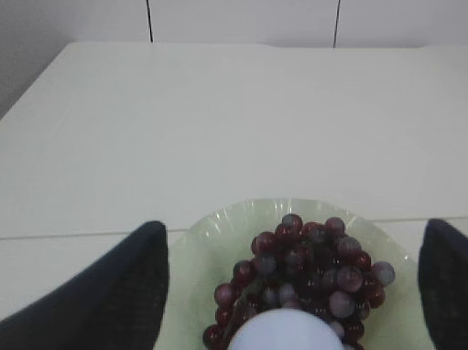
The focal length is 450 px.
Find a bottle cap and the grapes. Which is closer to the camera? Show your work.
Bottle cap: pixel (288, 340), depth ≈ 14.7 cm
Grapes: pixel (307, 271), depth ≈ 35.7 cm
Comparison: 14.7 < 35.7
Answer: bottle cap
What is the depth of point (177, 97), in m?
0.750
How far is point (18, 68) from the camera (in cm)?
95.1
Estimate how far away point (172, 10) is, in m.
0.929
